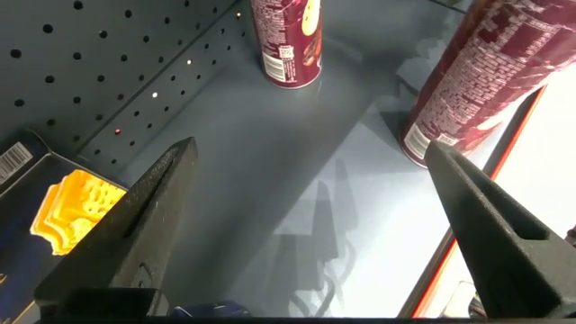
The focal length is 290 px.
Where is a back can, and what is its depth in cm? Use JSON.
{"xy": [288, 40], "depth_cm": 25.7}
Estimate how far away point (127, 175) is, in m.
0.294
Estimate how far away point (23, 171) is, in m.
0.186
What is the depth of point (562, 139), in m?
0.286
